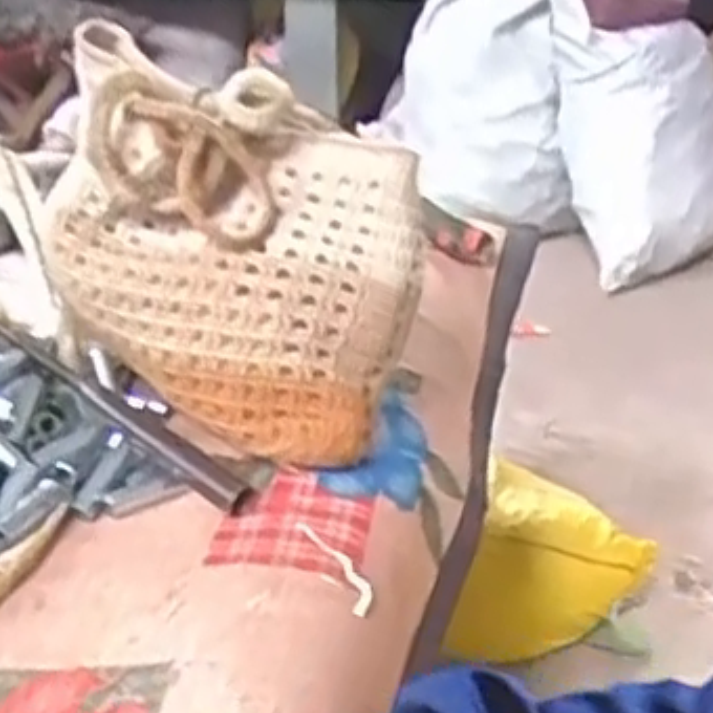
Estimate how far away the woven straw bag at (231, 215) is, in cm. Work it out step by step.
Opposite edges: (44, 201), (416, 314)
Real size ~ 19.8 cm
Apparent size = sqrt((416 - 44)**2 + (314 - 201)**2) = 389 px
Focal length ~ 1260 px
Depth = focal length * real size / apparent size = 1260 * 19.8 / 389 = 64.1 cm
